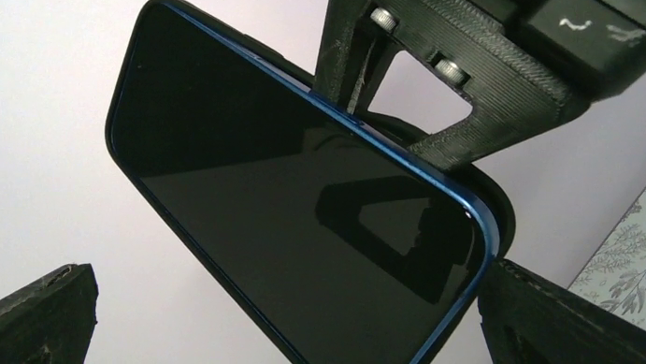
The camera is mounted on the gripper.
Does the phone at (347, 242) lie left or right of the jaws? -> right
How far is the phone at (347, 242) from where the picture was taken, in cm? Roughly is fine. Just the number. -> 11
